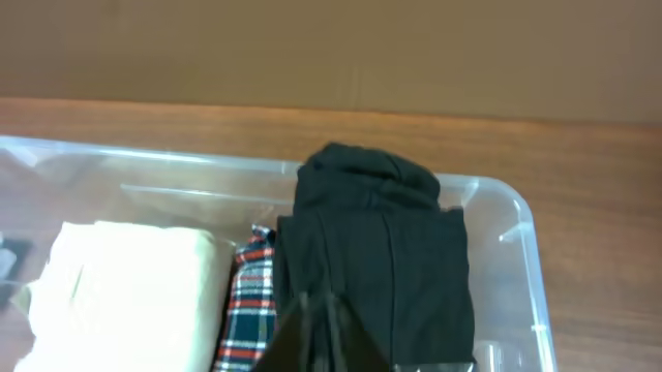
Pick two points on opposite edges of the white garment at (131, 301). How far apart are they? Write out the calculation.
True span: about 14.6 cm
Edges: (31, 294), (221, 309)
Span in the image = sqrt((221 - 31)^2 + (309 - 294)^2) = 191 px
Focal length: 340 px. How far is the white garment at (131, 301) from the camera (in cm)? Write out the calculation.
Depth = focal length * true span / span in the image = 340 * 14.6 / 191 = 26.0 cm
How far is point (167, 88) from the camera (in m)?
0.408
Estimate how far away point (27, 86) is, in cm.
42.2
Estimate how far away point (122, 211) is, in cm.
29.5
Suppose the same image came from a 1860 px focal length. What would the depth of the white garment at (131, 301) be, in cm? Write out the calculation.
Depth = focal length * true span / span in the image = 1860 * 14.6 / 191 = 142.2 cm
